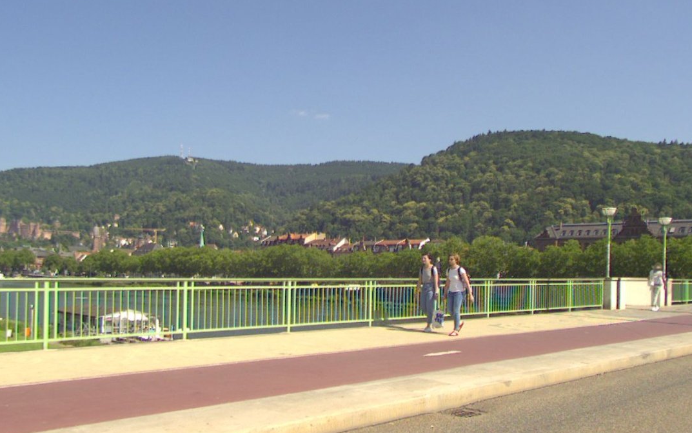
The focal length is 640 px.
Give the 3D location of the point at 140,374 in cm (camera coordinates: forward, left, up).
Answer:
(740, 248, -182)

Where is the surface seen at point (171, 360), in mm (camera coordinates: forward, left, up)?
(8476, 2390, -1893)

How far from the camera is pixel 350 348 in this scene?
10.5 m

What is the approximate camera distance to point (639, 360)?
446 inches

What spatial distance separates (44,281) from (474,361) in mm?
6467

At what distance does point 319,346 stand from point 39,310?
4.44 m

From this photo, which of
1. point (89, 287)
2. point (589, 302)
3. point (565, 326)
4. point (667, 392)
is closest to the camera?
point (667, 392)

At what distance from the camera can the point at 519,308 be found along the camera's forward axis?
19021 millimetres

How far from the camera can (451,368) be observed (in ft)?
28.8

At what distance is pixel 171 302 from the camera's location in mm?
10644

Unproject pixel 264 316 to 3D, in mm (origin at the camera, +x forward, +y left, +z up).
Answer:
(12136, 1584, -1851)

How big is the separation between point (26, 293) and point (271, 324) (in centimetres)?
476

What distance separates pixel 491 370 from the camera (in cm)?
877

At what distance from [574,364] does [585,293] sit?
43.5 feet

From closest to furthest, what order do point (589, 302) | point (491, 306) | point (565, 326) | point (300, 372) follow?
point (300, 372) < point (565, 326) < point (491, 306) < point (589, 302)

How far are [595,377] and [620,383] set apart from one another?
24.3 inches

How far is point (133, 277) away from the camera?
33.3 ft

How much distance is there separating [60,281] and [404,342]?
5.85 metres

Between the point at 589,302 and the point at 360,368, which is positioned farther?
the point at 589,302

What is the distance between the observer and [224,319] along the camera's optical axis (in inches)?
451

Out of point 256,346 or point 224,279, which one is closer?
point 256,346

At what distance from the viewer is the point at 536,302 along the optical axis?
19.7 metres
